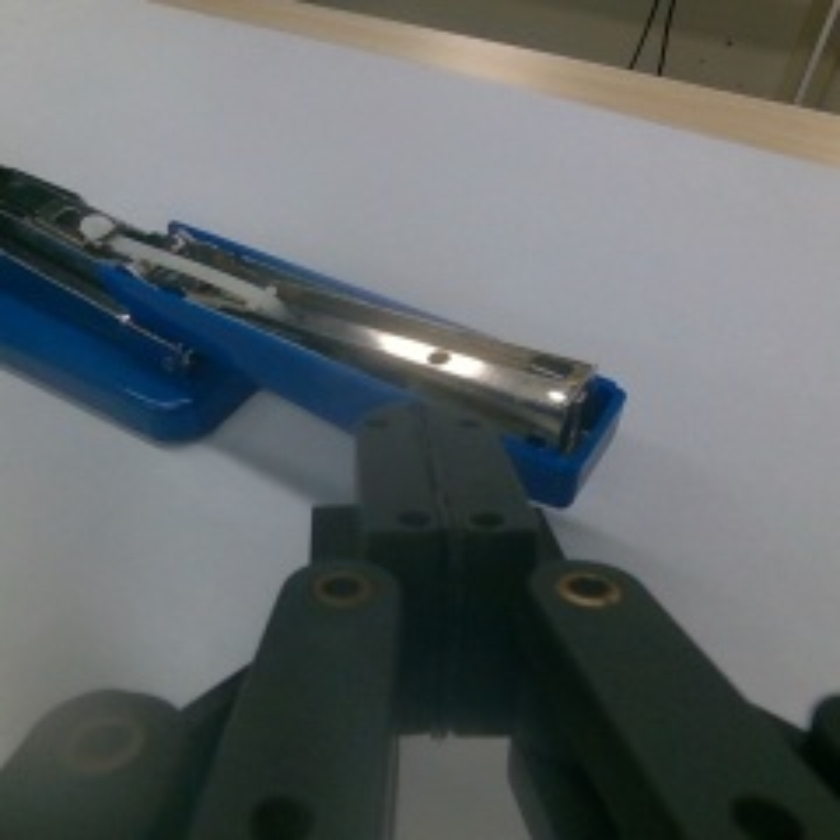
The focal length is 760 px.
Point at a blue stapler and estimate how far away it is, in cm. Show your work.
Location: (152, 323)
Edges: (182, 439), (254, 249)
Size in the image = √((254 - 182)² + (439 - 249)²) = 203 px
True size ≈ 4.6 cm
Depth = focal length × true size / size in the image = 760 × 4.6 / 203 = 17.2 cm
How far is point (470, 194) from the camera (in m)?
0.252
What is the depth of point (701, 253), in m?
0.225
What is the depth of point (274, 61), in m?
0.338
